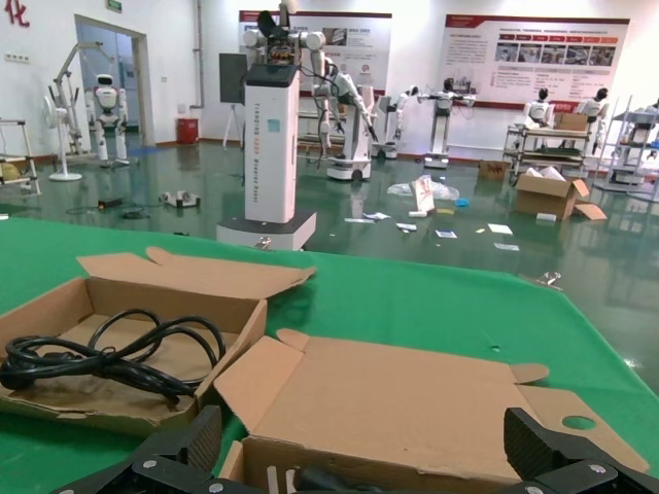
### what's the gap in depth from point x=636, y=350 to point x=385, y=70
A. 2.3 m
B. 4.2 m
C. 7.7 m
B. 4.2 m

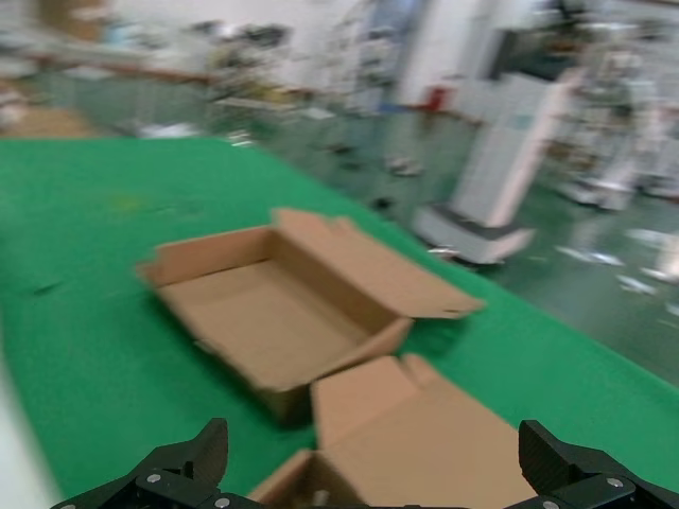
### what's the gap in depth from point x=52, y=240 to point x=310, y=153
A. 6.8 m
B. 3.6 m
B. 3.6 m

